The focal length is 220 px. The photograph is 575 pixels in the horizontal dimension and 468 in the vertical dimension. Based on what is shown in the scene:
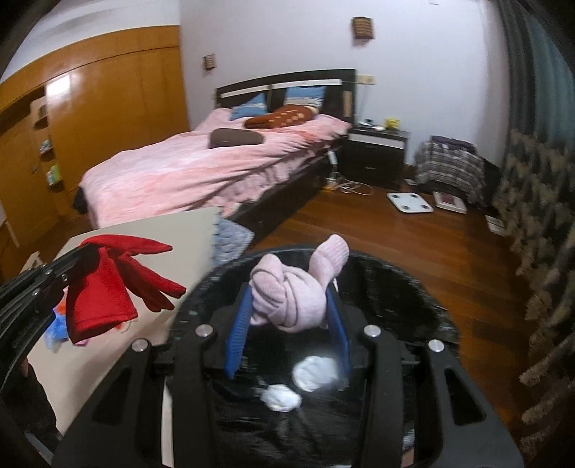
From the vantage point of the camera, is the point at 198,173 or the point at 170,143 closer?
the point at 198,173

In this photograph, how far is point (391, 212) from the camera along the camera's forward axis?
4.485ft

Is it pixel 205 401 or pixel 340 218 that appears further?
pixel 340 218

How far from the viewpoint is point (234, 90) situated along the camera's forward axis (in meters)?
2.279

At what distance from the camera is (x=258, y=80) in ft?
6.779

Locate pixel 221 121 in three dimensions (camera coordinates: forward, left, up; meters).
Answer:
(2.120, 0.742, 1.267)

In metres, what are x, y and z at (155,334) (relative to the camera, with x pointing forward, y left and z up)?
(0.236, 0.180, -0.134)

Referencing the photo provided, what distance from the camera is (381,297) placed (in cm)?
30.8

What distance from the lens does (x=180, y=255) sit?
37.8 centimetres

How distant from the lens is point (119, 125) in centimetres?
210.3

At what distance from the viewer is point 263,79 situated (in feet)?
6.657

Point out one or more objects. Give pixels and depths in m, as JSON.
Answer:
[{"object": "red glove", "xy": [104, 288], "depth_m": 0.113}, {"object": "black-lined trash bin", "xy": [395, 300], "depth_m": 0.290}, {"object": "knotted pink sock", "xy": [291, 292], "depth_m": 0.102}]

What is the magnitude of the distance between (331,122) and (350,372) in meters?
1.901

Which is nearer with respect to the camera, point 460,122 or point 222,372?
point 222,372

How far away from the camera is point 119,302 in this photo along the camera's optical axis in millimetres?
116

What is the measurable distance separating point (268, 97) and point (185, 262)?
2.324m

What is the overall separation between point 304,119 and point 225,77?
1.651m

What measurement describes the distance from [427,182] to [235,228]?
1631mm
